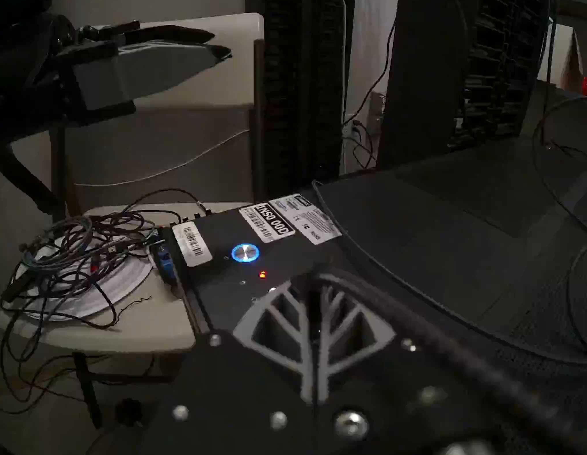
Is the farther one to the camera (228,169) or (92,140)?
(228,169)

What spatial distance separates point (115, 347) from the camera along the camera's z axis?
0.376 metres

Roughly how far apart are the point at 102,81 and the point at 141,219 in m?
0.529

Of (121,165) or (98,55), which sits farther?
(121,165)

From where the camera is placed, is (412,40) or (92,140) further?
(92,140)

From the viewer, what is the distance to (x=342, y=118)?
3.517 feet

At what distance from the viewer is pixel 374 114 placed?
4.336ft

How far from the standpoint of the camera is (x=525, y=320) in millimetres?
135

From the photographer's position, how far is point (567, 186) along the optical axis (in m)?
0.290

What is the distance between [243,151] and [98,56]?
3.284ft

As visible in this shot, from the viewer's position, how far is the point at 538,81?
2.852 ft

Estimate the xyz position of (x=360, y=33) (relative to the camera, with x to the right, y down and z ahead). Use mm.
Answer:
(287, -846, 1094)

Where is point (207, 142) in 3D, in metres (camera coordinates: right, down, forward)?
(-0.319, -0.309, 1.006)

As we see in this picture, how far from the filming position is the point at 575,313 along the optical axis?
134 mm

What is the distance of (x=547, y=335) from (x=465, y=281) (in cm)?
5.5

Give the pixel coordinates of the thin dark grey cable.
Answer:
(465, 352)

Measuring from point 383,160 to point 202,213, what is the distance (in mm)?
414

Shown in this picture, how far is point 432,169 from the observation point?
30.9 cm
